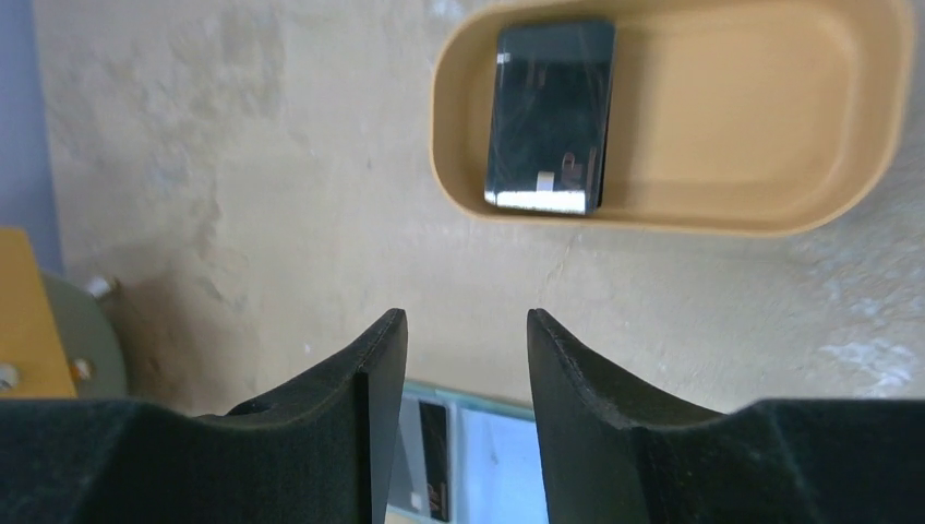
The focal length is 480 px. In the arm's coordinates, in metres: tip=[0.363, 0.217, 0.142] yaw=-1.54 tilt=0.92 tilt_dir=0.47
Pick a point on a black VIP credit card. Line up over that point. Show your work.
Black VIP credit card: pixel (553, 73)
Spot straight below the gripper: (582, 278)
Error right in the image: about -0.005 m
Error up in the image: about 0.101 m
Image right, in the arm's axes = (cos(yaw), sin(yaw)) = (cos(-1.54), sin(-1.54)) = (0.031, -1.000)
Image up, in the arm's axes = (-sin(yaw), cos(yaw)) = (1.000, 0.031)
Move = error right * image right + error up * image up = -0.005 * (0.031, -1.000) + 0.101 * (1.000, 0.031) = (0.101, 0.008) m
Goal = tip + move = (0.363, 0.217) + (0.101, 0.008) = (0.464, 0.225) m
Distance to move = sqrt(0.101^2 + 0.008^2) = 0.101 m
Already lined up (within 0.02 m)? 0.101 >= 0.02, so no
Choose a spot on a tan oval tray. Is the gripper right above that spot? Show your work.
Tan oval tray: pixel (763, 82)
Spot straight below the gripper: (582, 278)
Error right in the image: about 0.082 m
Error up in the image: about 0.092 m
Image right, in the arm's axes = (cos(yaw), sin(yaw)) = (cos(-1.54), sin(-1.54)) = (0.031, -1.000)
Image up, in the arm's axes = (-sin(yaw), cos(yaw)) = (1.000, 0.031)
Move = error right * image right + error up * image up = 0.082 * (0.031, -1.000) + 0.092 * (1.000, 0.031) = (0.095, -0.079) m
Goal = tip + move = (0.363, 0.217) + (0.095, -0.079) = (0.458, 0.138) m
Distance to move = sqrt(0.095^2 + (-0.079)^2) = 0.124 m
Lined up (within 0.02 m)? 0.124 >= 0.02, so no
